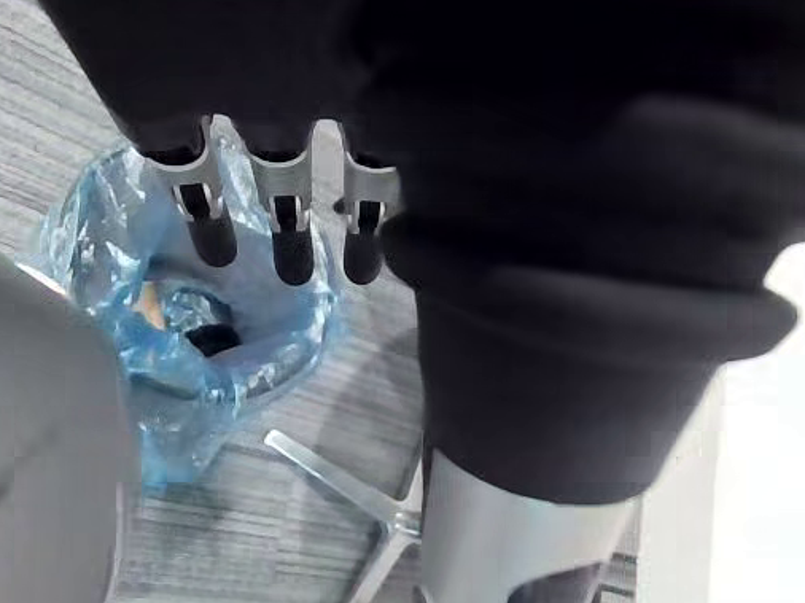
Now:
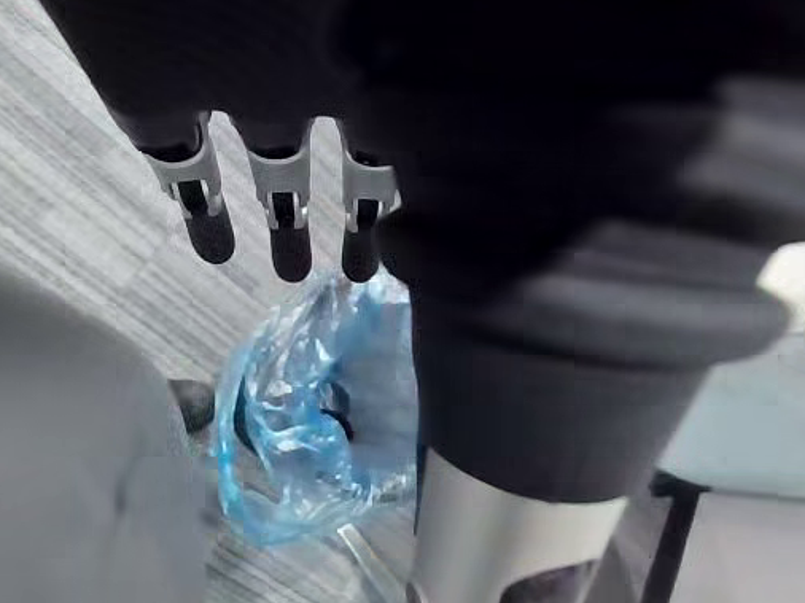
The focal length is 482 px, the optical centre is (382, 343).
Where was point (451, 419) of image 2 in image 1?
on the gripper
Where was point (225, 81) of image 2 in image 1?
on the gripper
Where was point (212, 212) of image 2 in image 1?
on the gripper
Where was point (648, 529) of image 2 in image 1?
hidden
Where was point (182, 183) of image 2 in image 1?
on the gripper
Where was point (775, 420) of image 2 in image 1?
hidden
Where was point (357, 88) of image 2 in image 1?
on the gripper
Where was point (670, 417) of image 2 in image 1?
on the gripper
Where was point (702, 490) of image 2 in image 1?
hidden
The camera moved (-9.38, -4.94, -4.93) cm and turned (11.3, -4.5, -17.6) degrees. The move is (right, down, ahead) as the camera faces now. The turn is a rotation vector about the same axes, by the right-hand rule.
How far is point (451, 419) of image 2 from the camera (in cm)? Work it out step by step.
Match in image 1: it moves with the camera, so can't triangulate
Depth ≈ 6.4 cm
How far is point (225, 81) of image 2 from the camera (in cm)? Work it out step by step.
Match in image 1: it moves with the camera, so can't triangulate
Depth ≈ 7.2 cm
